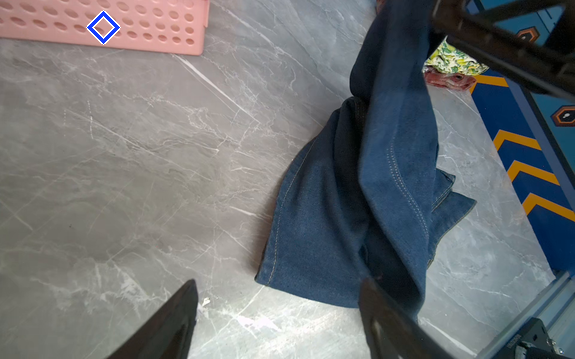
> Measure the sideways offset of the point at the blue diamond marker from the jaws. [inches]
left by 7.2
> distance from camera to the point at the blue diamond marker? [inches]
8.2
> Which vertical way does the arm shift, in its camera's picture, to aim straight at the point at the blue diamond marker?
up
